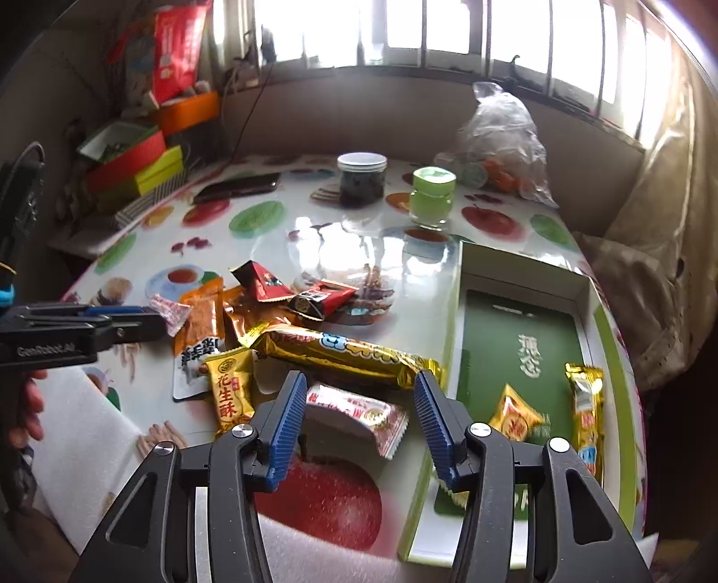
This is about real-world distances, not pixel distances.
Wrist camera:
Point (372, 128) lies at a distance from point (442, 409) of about 62.0 cm.
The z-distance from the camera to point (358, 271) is 26.5 cm.
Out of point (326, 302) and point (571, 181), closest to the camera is point (326, 302).
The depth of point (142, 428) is 14.7 cm.
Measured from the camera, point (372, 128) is 53.0 cm away.
